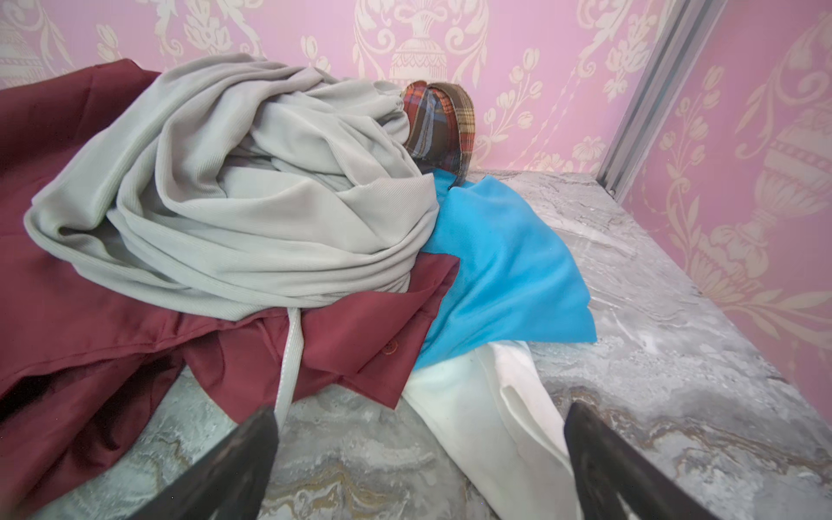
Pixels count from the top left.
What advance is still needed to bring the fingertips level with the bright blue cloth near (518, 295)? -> 11 cm
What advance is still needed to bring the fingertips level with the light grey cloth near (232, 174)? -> 13 cm
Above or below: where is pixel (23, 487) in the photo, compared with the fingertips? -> below
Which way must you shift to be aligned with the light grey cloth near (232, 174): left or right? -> left
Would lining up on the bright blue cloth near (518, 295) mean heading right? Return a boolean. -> true
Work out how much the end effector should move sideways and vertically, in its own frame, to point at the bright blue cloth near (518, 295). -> 7 cm right and 3 cm down
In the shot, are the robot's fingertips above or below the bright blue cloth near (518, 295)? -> below
